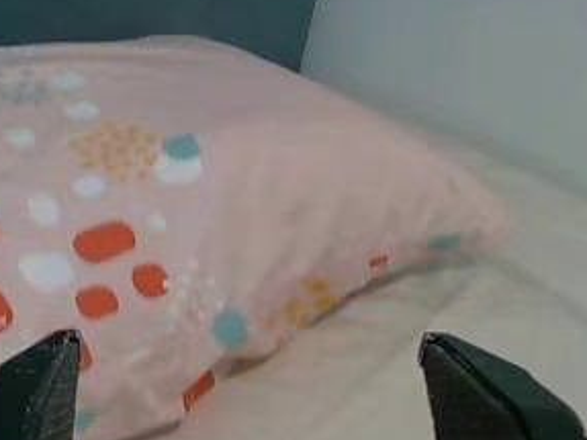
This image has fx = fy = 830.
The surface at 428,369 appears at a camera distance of 4.5 in.
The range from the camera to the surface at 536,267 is 30.2 in.
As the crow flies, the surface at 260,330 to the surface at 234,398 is 2.0 in.
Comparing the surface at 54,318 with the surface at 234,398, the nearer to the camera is the surface at 54,318.
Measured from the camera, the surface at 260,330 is 21.2 in away.
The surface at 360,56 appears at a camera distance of 40.5 in.
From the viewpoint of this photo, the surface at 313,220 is 22.6 in away.
